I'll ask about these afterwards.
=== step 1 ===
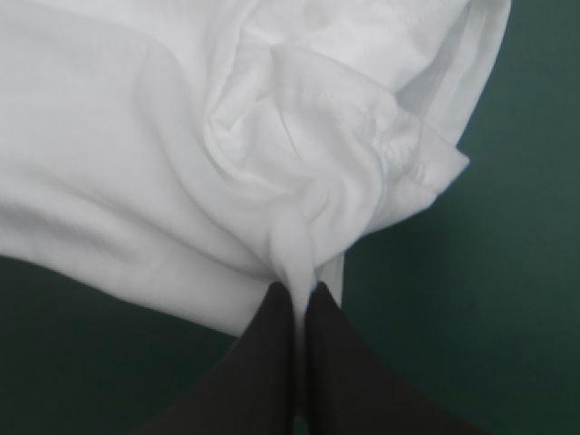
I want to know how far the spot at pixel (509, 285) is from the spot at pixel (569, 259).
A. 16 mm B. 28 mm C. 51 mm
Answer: B. 28 mm
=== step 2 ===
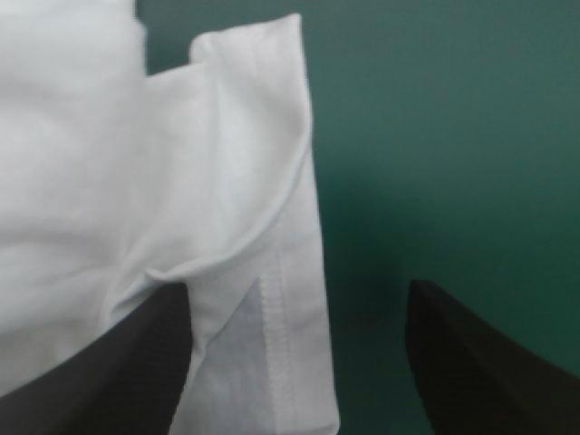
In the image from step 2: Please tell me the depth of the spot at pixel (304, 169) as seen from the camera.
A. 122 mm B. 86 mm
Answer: A. 122 mm
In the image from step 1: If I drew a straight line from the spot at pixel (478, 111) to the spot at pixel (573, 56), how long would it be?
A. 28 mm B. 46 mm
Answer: B. 46 mm
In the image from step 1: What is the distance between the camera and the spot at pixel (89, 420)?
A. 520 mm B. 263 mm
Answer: B. 263 mm
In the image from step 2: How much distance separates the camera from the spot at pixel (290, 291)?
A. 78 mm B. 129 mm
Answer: B. 129 mm
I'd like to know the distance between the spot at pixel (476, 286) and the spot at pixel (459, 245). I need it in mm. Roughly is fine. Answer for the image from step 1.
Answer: 21 mm
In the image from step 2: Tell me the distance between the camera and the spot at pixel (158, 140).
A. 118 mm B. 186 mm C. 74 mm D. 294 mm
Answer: A. 118 mm
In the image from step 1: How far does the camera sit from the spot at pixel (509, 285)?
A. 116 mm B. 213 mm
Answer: B. 213 mm
